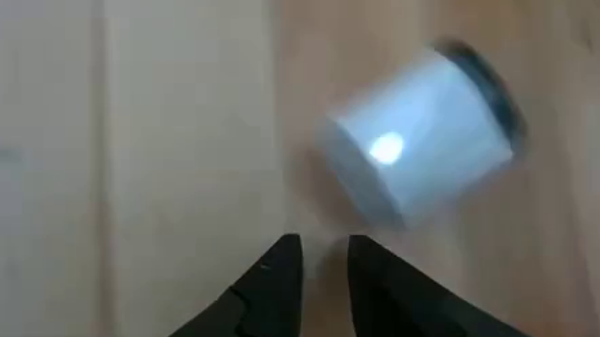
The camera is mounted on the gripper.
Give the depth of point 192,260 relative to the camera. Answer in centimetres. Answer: About 10.7 cm
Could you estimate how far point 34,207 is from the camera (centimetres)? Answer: About 10.4 cm
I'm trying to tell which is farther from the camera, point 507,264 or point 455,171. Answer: Point 507,264
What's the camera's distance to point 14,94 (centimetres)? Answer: About 10.9 cm
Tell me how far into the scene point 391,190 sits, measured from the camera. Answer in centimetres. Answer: About 9.3 cm
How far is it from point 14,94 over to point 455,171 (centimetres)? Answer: About 10.9 cm
